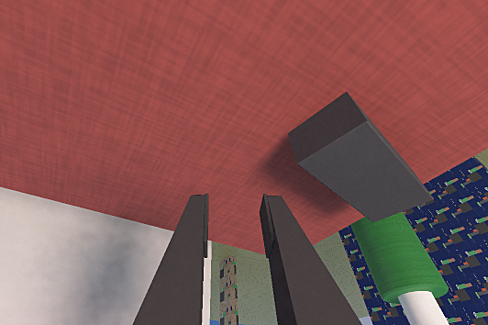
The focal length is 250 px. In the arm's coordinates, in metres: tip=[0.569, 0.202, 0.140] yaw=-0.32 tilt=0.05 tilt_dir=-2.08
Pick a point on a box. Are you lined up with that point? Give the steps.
Box: at (356, 161)
Spot straight below the gripper: (230, 112)
Gap right in the image ≈ 0.077 m
Gap up in the image ≈ -0.012 m
Image right, in the arm's axes = (cos(yaw), sin(yaw)) = (cos(-0.32), sin(-0.32)) = (0.949, -0.315)
Image up, in the arm's axes = (-sin(yaw), cos(yaw)) = (0.315, 0.949)
Move = gap right × image right + gap up × image up = 0.077 × (0.949, -0.315) + (-0.012) × (0.315, 0.949) = (0.069, -0.036) m
Goal = tip + move = (0.569, 0.202) + (0.069, -0.036) = (0.638, 0.166) m
Length of the move = √(0.069² + (-0.036)²) = 0.078 m
Lined up (within 0.02 m)? 0.078 ≥ 0.02, so no
